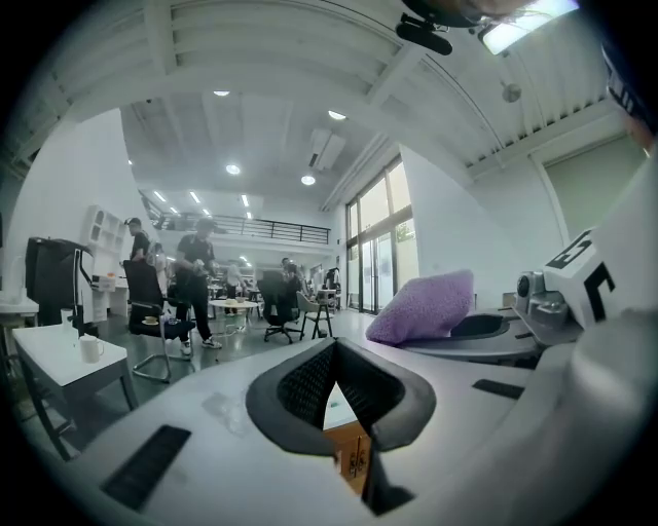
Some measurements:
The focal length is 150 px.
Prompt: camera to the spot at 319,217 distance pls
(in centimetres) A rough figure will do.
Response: 643

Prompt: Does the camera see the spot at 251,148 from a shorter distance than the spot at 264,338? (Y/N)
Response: N

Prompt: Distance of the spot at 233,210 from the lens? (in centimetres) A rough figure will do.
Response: 507

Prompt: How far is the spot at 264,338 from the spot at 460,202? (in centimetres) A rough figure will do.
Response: 371

